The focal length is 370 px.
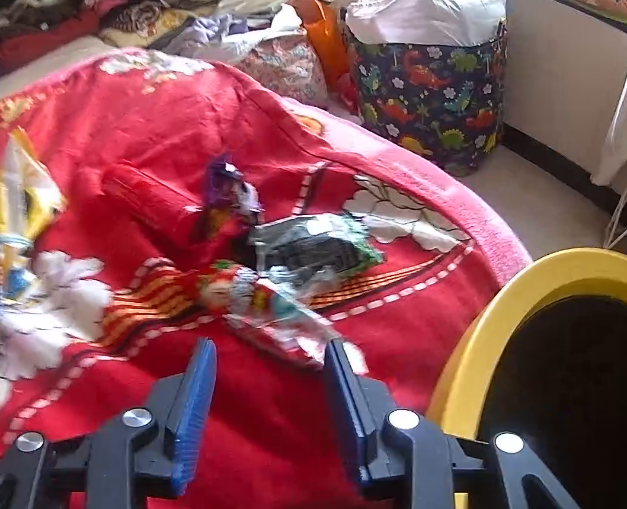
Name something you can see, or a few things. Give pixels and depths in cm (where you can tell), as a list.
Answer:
- yellow-rimmed round bin (586, 267)
- red candy wrapper (265, 312): 15.1 cm
- red floral blanket (153, 137): 28.3 cm

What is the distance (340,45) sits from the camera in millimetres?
1419

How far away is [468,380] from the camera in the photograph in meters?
0.126

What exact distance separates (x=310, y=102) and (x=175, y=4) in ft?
2.662

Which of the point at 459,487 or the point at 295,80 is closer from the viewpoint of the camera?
the point at 459,487

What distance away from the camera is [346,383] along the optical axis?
0.092 metres

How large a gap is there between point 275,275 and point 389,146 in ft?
0.609

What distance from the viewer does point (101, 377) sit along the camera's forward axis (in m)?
0.140

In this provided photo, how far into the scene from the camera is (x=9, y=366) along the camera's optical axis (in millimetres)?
135

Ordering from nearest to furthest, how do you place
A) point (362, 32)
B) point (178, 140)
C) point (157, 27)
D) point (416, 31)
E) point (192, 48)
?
point (178, 140), point (416, 31), point (362, 32), point (192, 48), point (157, 27)

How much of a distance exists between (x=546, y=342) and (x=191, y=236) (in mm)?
219

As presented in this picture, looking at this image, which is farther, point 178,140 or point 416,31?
point 416,31

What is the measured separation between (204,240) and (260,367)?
3.19 inches

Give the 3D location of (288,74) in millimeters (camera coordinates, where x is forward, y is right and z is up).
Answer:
(1260, -78, 680)

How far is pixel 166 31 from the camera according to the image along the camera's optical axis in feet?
4.269

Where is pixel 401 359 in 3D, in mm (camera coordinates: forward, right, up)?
(169, 44, -51)

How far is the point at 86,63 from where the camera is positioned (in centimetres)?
54.8

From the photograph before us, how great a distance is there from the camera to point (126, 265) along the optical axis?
0.189 meters
